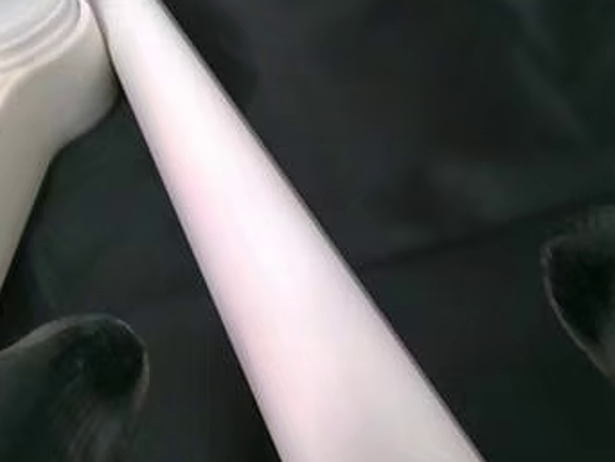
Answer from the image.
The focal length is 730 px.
Judging by depth only, is point (560, 60) nearer to the viewer than the loose table leg @ (297, 373)? Write 1 for yes and 0 for no.
0

Point (191, 229) is how far from the camera? Tell me briefly.
200mm, roughly.

Along the viewing direction, how far away is point (425, 186)? Tell me briefly.
About 243mm.

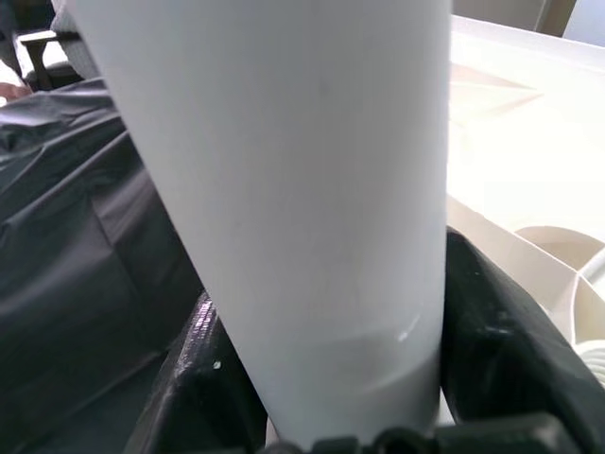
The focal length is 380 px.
Judging by depth only, is point (21, 211) nearer to the viewer than point (283, 305)? Write 1 for yes and 0 for no.
0

Point (440, 315) is how far from the camera? Tell me briefly.
60mm, roughly.

Along the viewing direction, how far away is point (213, 128)? Tell me briefly.
About 50mm.

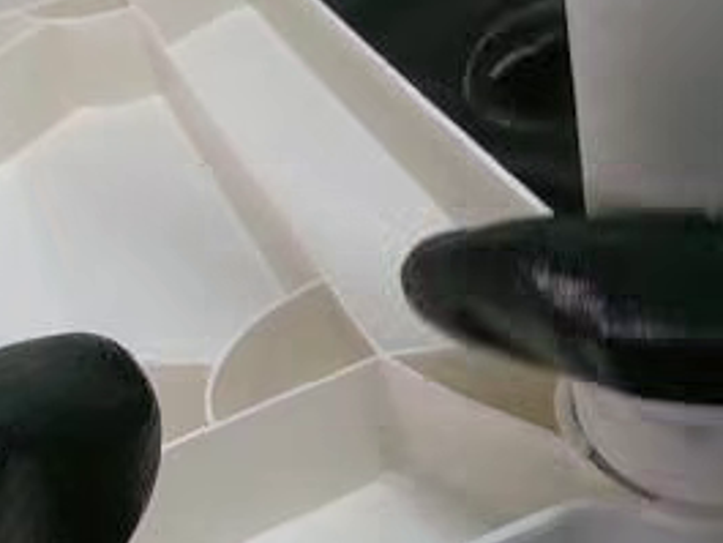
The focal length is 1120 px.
Judging by depth only, is point (607, 236) nearer to the viewer than point (593, 443)? Write 1 for yes and 0 for no.
1

Point (508, 454) is how far from the camera? Tell me briefly.
204mm, roughly.

Along the viewing direction, how far away is point (383, 500)? Tell me briefly.
About 219mm.

